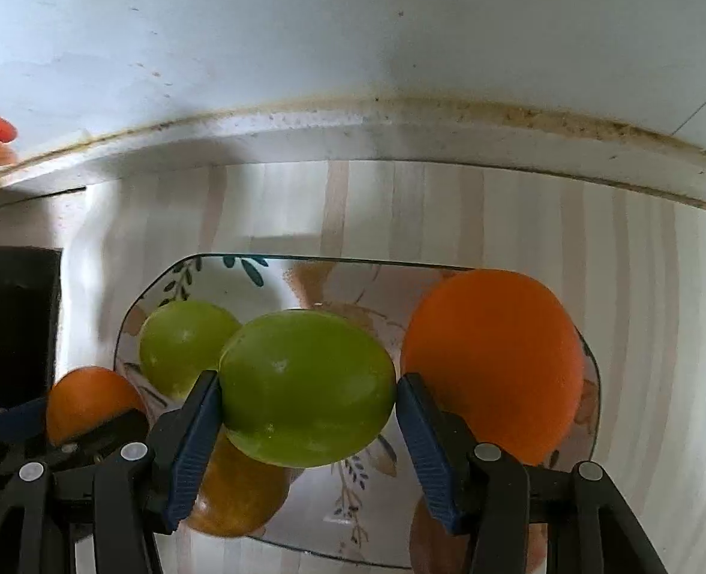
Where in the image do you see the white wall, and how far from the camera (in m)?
(312, 26), 0.116 m

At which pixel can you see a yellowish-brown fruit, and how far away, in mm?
(240, 494), 135 mm

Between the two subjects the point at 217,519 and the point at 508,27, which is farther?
the point at 217,519

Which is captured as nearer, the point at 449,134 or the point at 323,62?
the point at 323,62

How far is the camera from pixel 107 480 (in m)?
0.056

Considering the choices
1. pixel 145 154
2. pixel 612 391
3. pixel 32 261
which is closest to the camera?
pixel 612 391

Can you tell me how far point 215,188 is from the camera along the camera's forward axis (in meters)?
0.223

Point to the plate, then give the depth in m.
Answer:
(227, 272), 0.190 m

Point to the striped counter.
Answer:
(672, 356)

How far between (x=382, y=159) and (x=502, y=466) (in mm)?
178

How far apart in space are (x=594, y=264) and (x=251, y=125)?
0.208 metres

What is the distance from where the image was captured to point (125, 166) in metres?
0.218

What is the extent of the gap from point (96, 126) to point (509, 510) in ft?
0.895

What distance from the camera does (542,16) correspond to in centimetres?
9.3

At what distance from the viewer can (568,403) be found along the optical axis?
0.113 m

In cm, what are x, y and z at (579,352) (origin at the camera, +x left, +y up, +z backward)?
(-8.4, -2.4, -11.7)

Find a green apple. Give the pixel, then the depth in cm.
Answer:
[312,387], 9.6 cm

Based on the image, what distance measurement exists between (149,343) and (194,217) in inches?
3.93

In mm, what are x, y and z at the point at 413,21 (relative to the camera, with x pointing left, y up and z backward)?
(-25, 98, -110)

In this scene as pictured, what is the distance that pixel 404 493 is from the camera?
0.175m

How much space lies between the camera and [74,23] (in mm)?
89

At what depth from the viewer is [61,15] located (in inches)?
3.23
